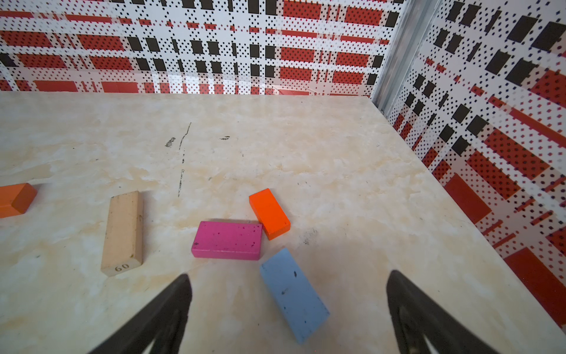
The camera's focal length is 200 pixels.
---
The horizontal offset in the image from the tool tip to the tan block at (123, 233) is 0.147m left.
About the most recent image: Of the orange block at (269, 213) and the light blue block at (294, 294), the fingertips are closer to the light blue block.
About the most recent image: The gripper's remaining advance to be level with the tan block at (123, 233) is 0.074m.
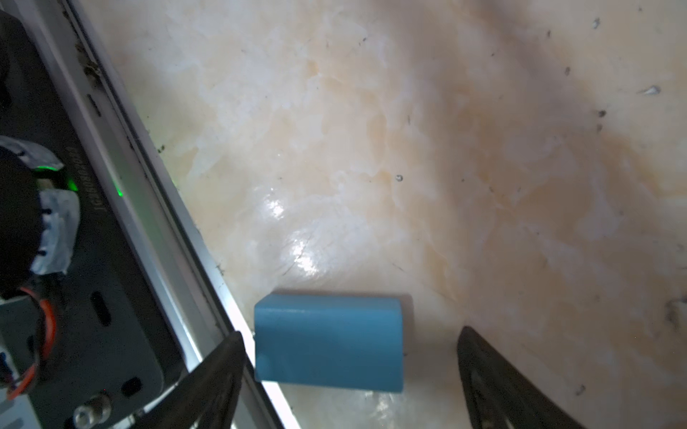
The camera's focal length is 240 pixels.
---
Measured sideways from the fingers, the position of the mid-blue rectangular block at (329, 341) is 0.007m left.
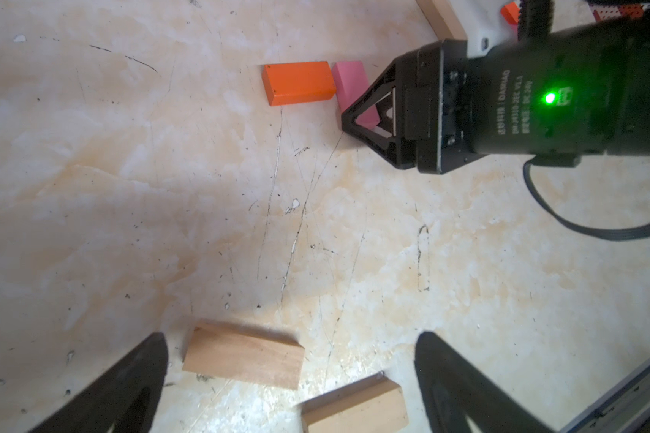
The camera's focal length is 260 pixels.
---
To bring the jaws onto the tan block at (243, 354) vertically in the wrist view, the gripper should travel 0.068m down.
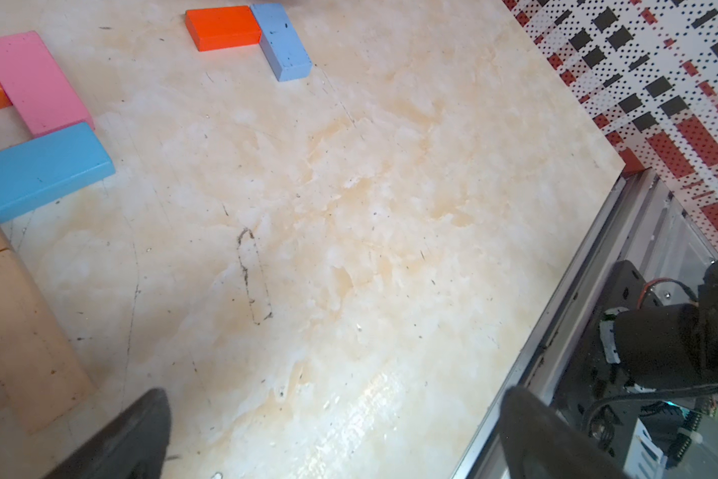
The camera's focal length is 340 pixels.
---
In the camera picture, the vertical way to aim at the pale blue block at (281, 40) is up.
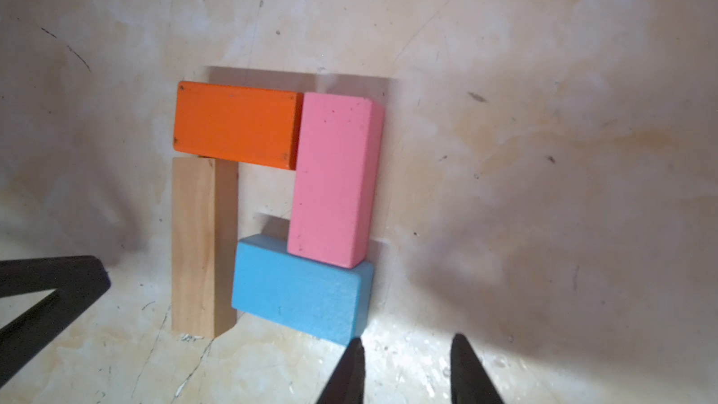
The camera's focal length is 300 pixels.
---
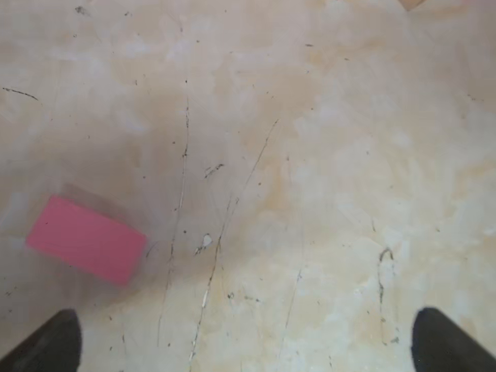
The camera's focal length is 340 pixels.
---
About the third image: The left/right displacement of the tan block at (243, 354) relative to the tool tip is 0.030m left.
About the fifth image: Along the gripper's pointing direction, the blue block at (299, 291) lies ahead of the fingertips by 0.028m.
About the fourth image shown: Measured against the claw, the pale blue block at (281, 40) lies left.
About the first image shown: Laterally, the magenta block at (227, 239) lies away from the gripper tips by 0.054m left.
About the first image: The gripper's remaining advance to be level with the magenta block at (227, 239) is 0.076m.
